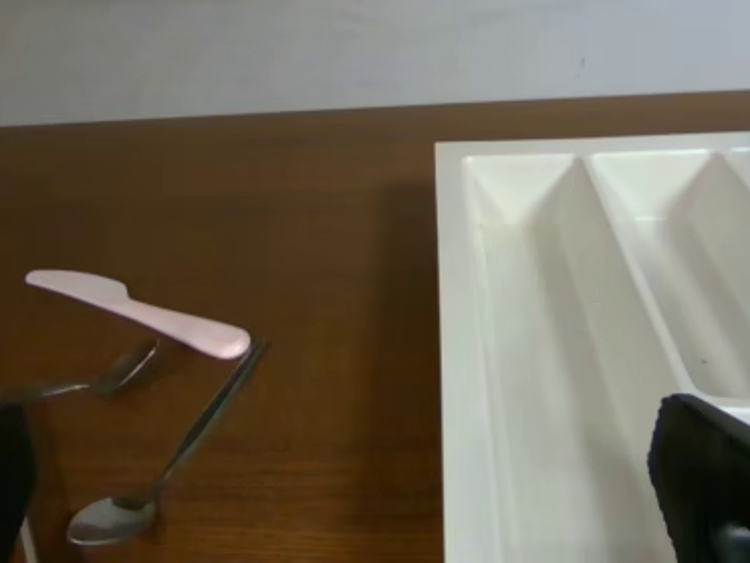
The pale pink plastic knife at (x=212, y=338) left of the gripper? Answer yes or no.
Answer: yes
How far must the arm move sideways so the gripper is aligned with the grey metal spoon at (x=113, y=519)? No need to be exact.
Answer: 10 cm to the left, roughly.
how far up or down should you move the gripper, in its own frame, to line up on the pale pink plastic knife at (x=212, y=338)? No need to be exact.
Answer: Move the gripper 15 cm down.
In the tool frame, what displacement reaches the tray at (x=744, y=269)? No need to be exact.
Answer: Shift 22 cm to the right, 12 cm down and 23 cm forward.
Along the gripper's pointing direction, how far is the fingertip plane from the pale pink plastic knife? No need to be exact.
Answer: 22 cm ahead.
